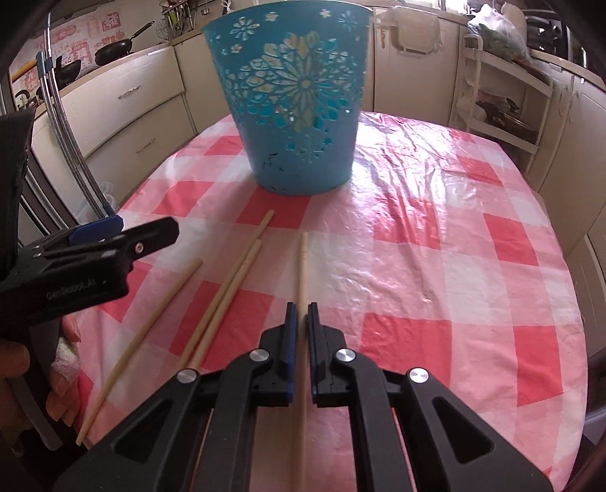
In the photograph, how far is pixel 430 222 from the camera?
16.8 cm

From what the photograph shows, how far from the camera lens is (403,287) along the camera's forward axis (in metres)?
0.136

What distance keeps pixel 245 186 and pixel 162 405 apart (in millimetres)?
203

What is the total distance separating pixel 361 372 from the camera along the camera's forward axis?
6.9 cm

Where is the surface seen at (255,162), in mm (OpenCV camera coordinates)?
(-42, -79, 188)

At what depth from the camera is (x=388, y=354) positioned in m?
0.111

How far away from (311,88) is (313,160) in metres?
0.060

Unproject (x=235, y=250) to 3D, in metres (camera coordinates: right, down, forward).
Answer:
(-0.050, -0.002, 0.168)

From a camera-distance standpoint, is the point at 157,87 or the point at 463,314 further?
the point at 157,87

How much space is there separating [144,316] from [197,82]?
4.719 feet

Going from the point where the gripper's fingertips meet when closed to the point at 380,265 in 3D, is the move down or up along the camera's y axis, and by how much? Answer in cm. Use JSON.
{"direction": "up", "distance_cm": 2.9}

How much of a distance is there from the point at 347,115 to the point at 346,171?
0.187ft

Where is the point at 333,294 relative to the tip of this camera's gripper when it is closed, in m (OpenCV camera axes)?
(0.017, -0.012, 0.010)

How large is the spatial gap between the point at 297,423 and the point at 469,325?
0.376 feet

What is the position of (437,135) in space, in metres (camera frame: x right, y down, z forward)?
(0.197, -0.173, 0.269)

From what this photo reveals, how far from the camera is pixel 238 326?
13.0 centimetres

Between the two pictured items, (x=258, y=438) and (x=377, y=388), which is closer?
(x=377, y=388)

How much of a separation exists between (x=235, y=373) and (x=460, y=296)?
139 millimetres

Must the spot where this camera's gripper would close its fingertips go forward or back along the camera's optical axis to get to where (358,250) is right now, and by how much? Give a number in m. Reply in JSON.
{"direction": "forward", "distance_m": 0.029}

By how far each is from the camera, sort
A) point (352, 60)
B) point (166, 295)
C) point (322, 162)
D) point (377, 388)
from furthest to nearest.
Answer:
point (322, 162) → point (166, 295) → point (352, 60) → point (377, 388)

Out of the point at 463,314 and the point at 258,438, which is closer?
the point at 258,438

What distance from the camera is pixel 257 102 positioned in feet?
0.433

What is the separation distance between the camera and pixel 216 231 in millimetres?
183

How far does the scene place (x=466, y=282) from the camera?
0.131m

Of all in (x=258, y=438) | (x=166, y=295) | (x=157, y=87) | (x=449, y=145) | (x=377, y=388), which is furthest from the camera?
(x=157, y=87)

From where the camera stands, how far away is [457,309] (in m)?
0.120

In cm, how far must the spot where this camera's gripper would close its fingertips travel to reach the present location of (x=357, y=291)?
3.6
